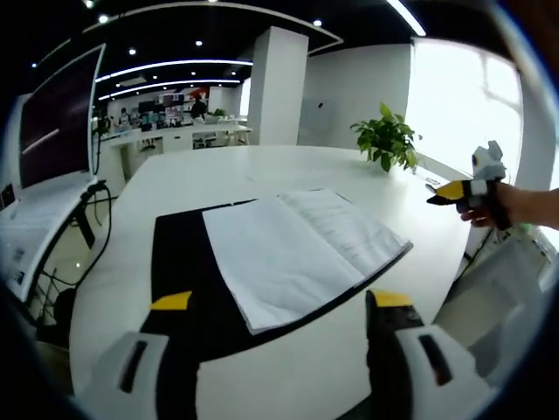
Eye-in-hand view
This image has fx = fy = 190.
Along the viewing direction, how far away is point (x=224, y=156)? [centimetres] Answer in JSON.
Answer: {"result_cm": 82.6}
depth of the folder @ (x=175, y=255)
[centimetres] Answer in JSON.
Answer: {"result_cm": 26.2}
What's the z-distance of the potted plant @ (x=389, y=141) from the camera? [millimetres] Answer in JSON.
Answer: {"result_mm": 769}
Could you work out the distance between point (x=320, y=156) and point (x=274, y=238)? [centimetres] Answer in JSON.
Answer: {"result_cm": 81.3}
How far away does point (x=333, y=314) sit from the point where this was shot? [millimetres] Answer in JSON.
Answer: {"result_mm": 201}
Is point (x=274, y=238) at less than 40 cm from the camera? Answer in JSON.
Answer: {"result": true}
